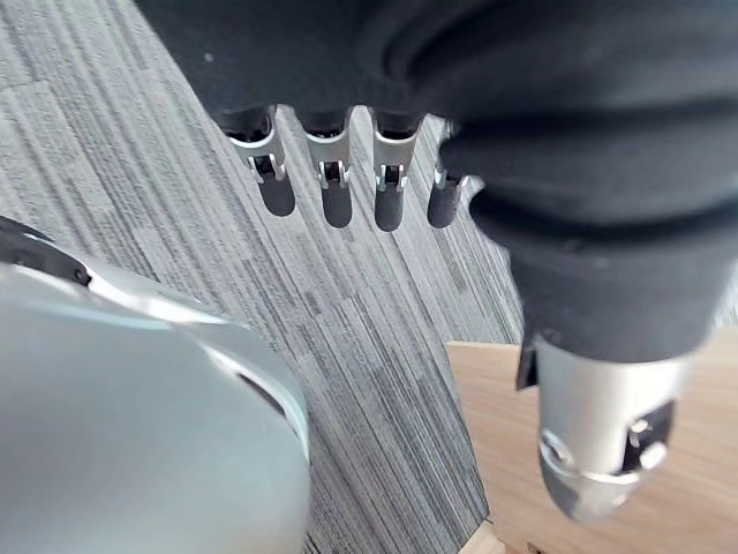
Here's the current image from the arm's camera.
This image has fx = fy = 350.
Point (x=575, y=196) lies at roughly 4 centimetres from the camera.
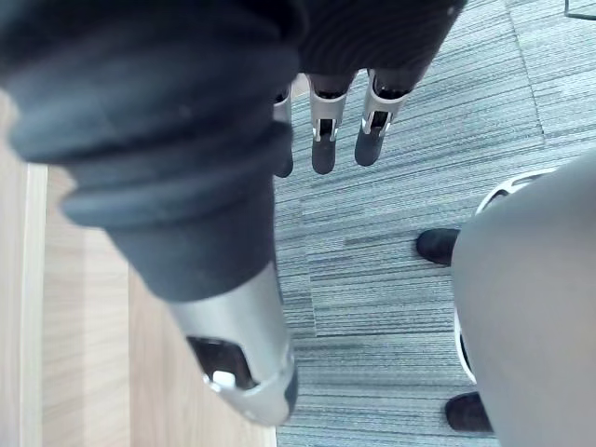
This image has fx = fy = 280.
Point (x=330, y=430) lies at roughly 58 centimetres from the camera.
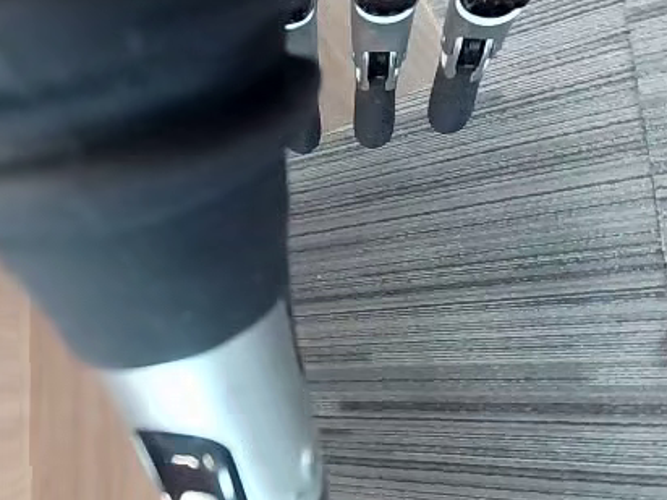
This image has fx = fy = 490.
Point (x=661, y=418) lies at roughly 50 centimetres from the camera.
